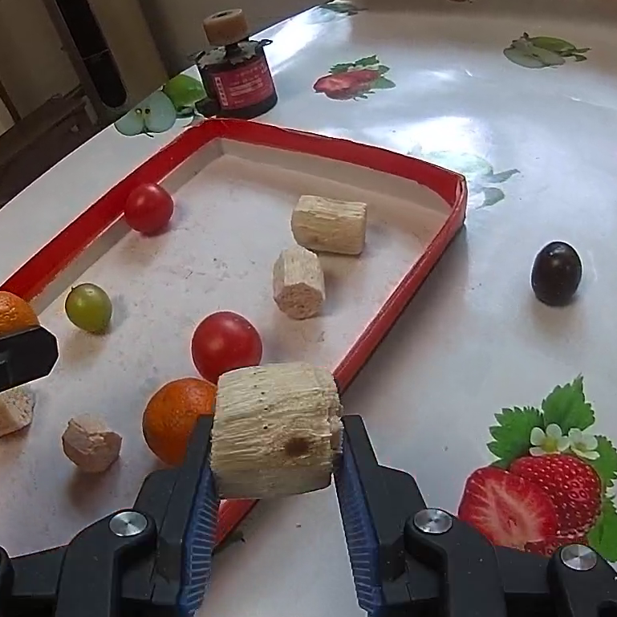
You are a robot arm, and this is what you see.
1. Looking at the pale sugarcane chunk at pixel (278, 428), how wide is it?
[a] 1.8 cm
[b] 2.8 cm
b
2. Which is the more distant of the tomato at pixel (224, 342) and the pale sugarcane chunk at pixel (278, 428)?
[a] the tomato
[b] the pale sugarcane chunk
a
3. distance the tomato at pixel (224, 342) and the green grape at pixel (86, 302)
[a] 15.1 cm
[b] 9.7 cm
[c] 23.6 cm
b
